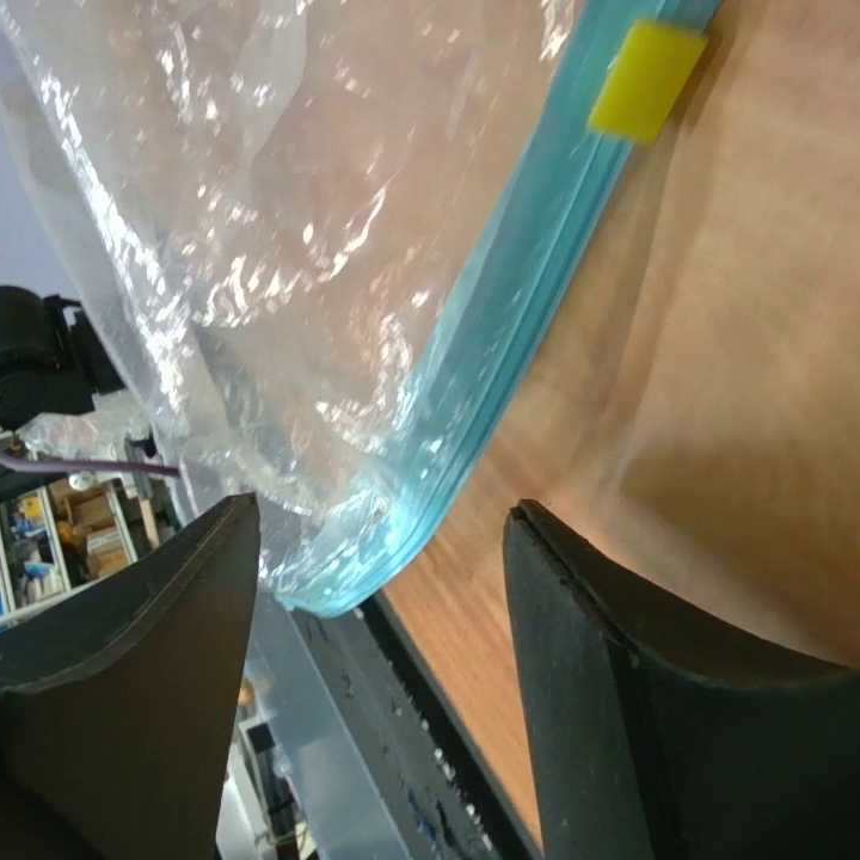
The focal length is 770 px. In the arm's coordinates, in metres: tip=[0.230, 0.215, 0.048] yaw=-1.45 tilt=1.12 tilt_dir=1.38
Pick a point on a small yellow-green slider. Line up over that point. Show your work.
Small yellow-green slider: at (651, 67)
Spot straight below the gripper: (461, 486)
Offset right in the image ≈ 0.024 m
Offset up in the image ≈ 0.081 m
Image right, in the arm's axes = (cos(yaw), sin(yaw)) = (cos(-1.45), sin(-1.45)) = (0.121, -0.993)
Image up, in the arm's axes = (-sin(yaw), cos(yaw)) = (0.993, 0.121)
Move = offset right × image right + offset up × image up = 0.024 × (0.121, -0.993) + 0.081 × (0.993, 0.121) = (0.083, -0.014) m
Target = tip + move = (0.230, 0.215) + (0.083, -0.014) = (0.313, 0.201) m
Length of the move = √(0.083² + (-0.014)²) = 0.084 m
Lined up already (within 0.02 m)? 0.084 ≥ 0.02, so no
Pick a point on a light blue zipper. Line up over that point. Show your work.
Light blue zipper: at (513, 282)
Spot straight below the gripper: (461, 486)
Offset right in the image ≈ 0.008 m
Offset up in the image ≈ 0.046 m
Image right, in the arm's axes = (cos(yaw), sin(yaw)) = (cos(-1.45), sin(-1.45)) = (0.121, -0.993)
Image up, in the arm's axes = (-sin(yaw), cos(yaw)) = (0.993, 0.121)
Move = offset right × image right + offset up × image up = 0.008 × (0.121, -0.993) + 0.046 × (0.993, 0.121) = (0.047, -0.002) m
Target = tip + move = (0.230, 0.215) + (0.047, -0.002) = (0.277, 0.213) m
Length of the move = √(0.047² + (-0.002)²) = 0.047 m
Lined up already (within 0.02 m)? 0.047 ≥ 0.02, so no
